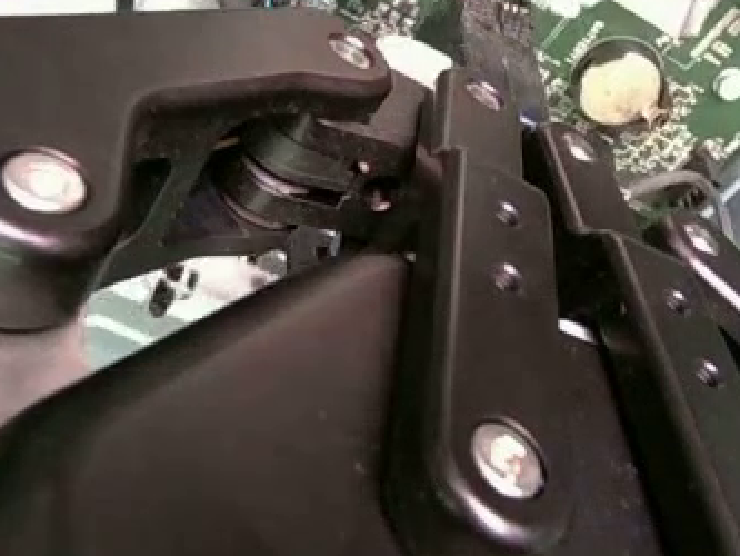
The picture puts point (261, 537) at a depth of 6 centimetres.
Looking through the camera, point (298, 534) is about 6 centimetres away.
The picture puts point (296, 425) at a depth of 7 centimetres.
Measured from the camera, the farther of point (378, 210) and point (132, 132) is point (378, 210).
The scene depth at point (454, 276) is 8 centimetres.
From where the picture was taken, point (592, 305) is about 10 centimetres away.
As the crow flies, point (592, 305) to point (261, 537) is 6 centimetres.
